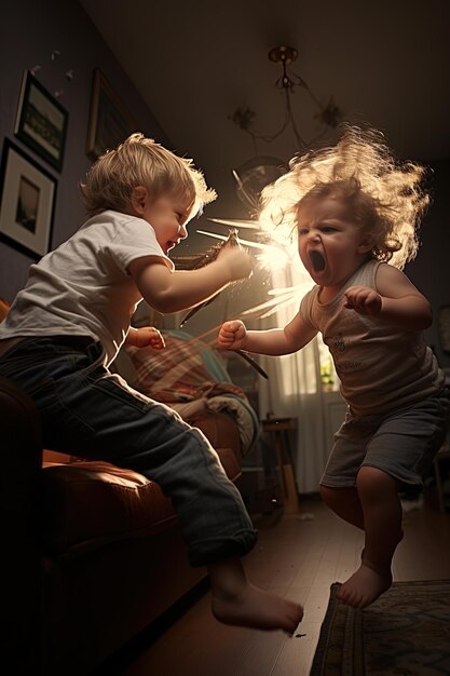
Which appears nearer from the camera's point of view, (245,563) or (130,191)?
(130,191)

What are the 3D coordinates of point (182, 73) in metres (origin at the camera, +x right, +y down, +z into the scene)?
(-0.25, -1.57, 3.23)

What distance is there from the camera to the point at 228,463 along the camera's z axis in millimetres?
1545

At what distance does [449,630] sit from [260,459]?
2758 millimetres

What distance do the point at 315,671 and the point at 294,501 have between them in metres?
2.72

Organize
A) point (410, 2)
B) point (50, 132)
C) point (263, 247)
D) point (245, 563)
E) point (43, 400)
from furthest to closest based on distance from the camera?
point (410, 2), point (50, 132), point (245, 563), point (263, 247), point (43, 400)

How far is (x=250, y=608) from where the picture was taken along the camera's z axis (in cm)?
72

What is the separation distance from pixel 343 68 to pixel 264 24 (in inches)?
24.0

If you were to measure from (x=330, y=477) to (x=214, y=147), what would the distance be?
10.4 feet

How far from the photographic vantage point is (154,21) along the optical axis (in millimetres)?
2859

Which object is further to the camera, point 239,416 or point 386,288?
point 239,416

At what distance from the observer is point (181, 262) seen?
4.19 feet

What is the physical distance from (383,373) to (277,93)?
2785 mm

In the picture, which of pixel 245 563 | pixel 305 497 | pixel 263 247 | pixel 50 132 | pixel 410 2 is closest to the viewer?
pixel 263 247

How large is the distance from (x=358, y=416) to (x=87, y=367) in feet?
2.02

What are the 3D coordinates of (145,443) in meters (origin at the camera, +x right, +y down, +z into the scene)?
(-0.12, 0.16, 0.82)

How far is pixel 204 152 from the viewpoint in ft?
12.9

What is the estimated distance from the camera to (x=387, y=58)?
3174 mm

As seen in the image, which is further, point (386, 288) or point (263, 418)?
point (263, 418)

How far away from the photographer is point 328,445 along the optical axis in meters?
4.09

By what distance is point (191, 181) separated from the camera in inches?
44.0

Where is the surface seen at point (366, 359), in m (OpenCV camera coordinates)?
(0.30, 0.04, 1.13)

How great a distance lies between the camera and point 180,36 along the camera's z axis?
295 cm
